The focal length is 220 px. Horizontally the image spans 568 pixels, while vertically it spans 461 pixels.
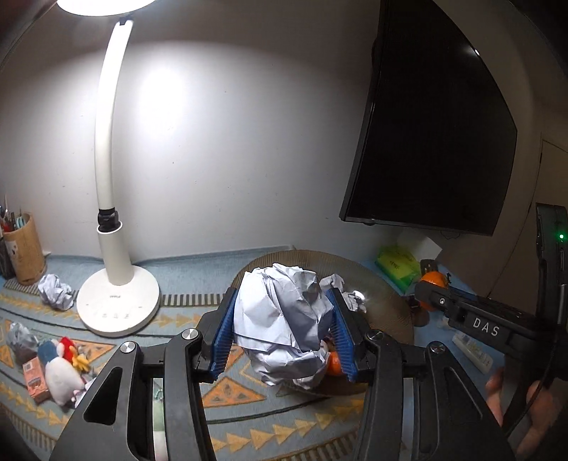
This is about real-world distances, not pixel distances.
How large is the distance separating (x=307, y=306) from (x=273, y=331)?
0.02 m

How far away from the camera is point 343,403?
0.21 metres

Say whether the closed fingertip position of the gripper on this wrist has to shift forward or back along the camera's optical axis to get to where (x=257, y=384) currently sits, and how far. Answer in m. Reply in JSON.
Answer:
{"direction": "forward", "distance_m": 0.095}

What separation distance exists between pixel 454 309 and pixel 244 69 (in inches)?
15.41

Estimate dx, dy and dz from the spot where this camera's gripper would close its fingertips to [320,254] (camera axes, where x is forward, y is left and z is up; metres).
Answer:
(0.266, -0.071, 0.002)

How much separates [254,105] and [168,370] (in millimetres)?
355

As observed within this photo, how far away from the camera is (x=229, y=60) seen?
252 mm

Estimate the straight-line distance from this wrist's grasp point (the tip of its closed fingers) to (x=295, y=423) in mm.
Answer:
189

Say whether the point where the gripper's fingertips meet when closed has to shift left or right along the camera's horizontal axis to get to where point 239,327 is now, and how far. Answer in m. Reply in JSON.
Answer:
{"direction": "left", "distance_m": 0.018}

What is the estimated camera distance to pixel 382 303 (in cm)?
32.1

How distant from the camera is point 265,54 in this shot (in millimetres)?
261

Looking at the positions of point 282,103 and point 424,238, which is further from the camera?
point 424,238

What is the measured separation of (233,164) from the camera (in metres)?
0.34

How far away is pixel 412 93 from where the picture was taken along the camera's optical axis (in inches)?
9.77

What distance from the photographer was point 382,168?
0.30 meters

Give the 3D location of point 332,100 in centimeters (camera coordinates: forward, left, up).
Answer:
(33.3, -9.3, 24.7)

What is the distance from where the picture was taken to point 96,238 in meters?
0.31

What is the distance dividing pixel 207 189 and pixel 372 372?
350 millimetres

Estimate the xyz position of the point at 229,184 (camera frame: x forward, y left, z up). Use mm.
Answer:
(356, 89, 89)

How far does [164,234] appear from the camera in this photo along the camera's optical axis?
358mm

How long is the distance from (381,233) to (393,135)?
0.997 ft

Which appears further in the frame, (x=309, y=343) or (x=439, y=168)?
(x=439, y=168)

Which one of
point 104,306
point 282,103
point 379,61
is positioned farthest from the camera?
point 282,103

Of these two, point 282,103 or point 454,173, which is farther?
point 454,173

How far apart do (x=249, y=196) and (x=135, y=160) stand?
0.21 m

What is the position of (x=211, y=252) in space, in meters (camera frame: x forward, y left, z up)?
(0.405, 0.136, -0.030)

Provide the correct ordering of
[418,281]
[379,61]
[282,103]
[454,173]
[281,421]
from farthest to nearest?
[418,281] > [454,173] > [282,103] > [379,61] > [281,421]
